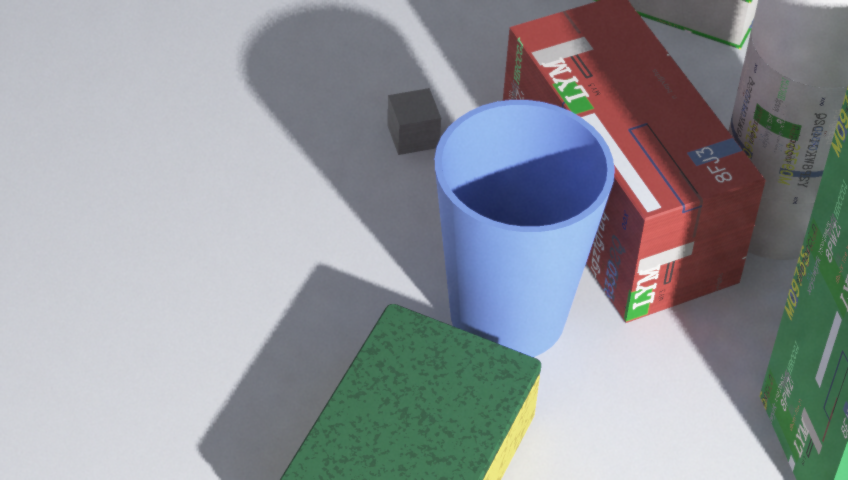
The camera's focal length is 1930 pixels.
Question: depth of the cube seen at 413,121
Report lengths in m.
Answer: about 0.936 m

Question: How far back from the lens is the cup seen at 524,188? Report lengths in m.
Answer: about 0.865 m

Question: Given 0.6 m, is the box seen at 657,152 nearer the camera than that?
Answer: no

